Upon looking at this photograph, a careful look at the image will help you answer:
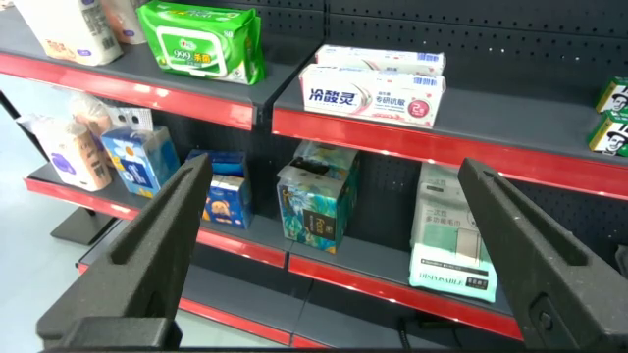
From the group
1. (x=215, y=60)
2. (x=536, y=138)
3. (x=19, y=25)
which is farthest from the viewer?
(x=19, y=25)

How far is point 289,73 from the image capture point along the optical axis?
1.793ft

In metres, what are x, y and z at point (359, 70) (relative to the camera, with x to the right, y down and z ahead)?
(0.062, -0.150, 0.426)

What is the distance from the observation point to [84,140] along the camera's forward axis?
770 mm

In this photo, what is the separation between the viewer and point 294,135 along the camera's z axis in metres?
0.473

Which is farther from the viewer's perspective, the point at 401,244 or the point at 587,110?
the point at 401,244

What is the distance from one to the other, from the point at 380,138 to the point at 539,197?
1.765ft

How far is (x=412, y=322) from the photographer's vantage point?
926 millimetres

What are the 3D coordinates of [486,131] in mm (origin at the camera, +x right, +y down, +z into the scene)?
(226, -67, 417)

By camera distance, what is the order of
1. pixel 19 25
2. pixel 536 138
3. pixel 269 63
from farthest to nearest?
pixel 19 25, pixel 269 63, pixel 536 138

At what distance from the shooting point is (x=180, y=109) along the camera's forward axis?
1.667 feet

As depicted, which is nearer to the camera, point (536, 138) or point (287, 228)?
point (536, 138)

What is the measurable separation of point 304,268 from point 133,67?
1.661ft

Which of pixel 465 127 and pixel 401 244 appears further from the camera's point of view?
pixel 401 244

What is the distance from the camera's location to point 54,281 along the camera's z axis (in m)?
1.112

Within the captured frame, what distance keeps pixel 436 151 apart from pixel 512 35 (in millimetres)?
308

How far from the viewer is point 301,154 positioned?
0.684m

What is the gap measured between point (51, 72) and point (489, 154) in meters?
0.732

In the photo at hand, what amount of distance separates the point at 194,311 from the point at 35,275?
0.658 metres

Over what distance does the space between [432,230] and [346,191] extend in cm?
19.5

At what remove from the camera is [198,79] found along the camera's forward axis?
1.705 ft

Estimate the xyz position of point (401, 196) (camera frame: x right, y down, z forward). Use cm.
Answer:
(23.0, 3.5, 83.7)

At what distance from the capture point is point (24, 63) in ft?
1.929
